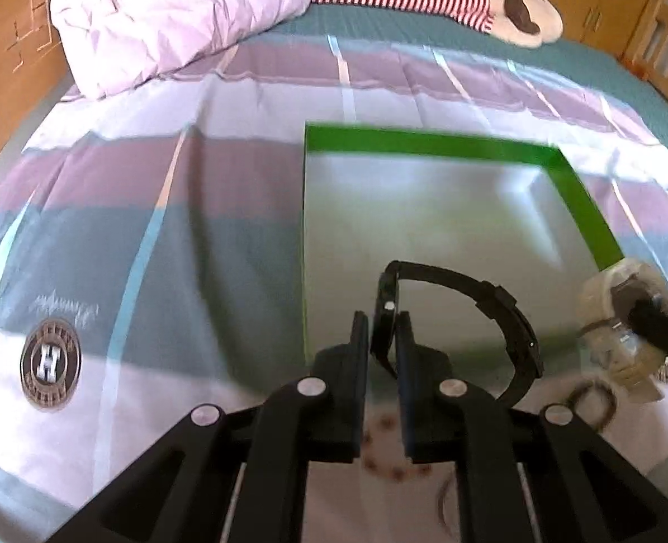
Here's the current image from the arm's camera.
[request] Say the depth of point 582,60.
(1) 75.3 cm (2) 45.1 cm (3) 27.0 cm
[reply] (1) 75.3 cm
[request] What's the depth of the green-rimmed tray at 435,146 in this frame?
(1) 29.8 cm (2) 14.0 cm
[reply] (1) 29.8 cm
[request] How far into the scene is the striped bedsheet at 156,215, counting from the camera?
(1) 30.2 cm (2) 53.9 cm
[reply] (1) 30.2 cm
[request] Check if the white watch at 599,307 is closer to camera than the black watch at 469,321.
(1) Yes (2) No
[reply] (1) Yes
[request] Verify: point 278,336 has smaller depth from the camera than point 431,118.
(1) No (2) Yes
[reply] (2) Yes
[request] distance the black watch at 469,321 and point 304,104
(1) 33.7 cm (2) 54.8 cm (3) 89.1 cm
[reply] (1) 33.7 cm
